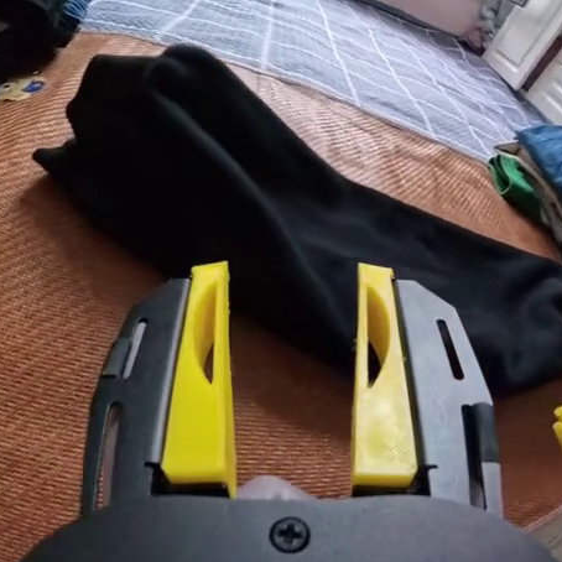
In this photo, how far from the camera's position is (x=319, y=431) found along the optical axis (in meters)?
0.276

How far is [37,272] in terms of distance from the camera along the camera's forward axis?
265mm

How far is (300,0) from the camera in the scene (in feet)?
4.161

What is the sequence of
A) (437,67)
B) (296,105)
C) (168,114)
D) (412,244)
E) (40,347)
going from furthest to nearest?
(437,67), (296,105), (412,244), (168,114), (40,347)

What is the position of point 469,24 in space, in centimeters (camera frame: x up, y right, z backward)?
(196.5, 143.9, -198.8)

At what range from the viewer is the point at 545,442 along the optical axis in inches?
14.47

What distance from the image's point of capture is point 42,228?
11.37 inches

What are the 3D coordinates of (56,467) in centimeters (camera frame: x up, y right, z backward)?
(-13.0, -15.7, -19.5)

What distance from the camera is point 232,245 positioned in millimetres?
301

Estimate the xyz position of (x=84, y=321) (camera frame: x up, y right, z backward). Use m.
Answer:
(-0.034, -0.160, -0.260)

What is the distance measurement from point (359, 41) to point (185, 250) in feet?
4.322

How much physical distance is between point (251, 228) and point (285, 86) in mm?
503

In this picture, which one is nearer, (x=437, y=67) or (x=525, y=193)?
(x=525, y=193)

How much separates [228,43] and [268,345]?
0.718 meters

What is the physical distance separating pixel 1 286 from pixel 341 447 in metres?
0.320

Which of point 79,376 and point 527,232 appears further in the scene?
point 527,232

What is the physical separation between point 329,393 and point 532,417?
32.6 cm

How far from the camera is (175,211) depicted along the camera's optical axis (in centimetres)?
30.5

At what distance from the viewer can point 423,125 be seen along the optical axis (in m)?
0.823

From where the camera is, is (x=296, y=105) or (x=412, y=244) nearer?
(x=412, y=244)

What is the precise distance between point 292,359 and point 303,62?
0.781 m

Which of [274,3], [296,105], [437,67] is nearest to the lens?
[296,105]

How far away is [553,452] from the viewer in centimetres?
36.4
